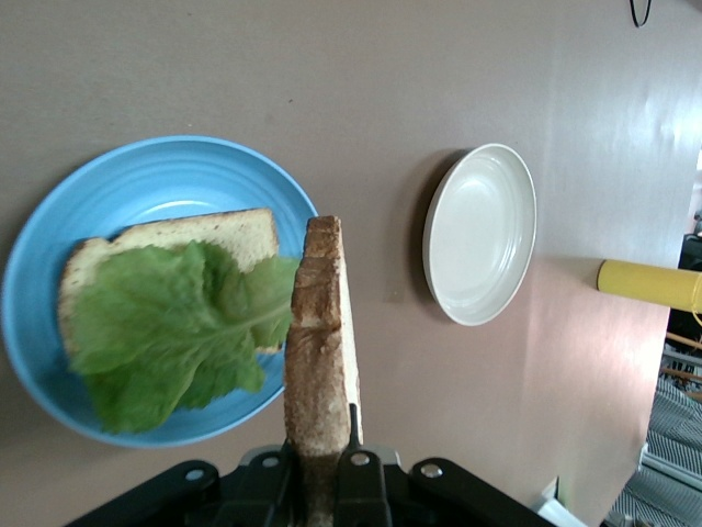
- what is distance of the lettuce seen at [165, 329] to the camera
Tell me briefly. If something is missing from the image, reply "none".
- The z-distance from the camera to the lettuce seen at [165, 329] is 25.2cm.
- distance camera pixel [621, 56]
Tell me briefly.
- Pixel [621, 56] is at a depth of 66.7cm.
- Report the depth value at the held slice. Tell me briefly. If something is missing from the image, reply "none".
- The held slice is at a depth of 13.1cm.
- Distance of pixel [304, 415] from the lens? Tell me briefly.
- Pixel [304, 415] has a depth from the camera of 12.1cm.
